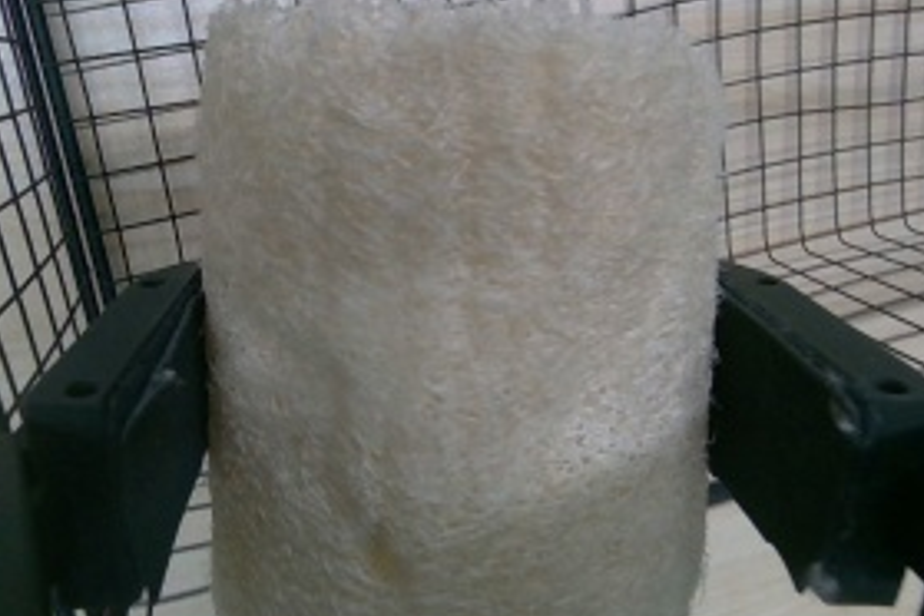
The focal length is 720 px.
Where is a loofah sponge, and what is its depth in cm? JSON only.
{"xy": [462, 154], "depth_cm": 6.7}
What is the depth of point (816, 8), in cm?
20.7
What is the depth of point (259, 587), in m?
0.081
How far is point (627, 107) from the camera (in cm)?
7.0
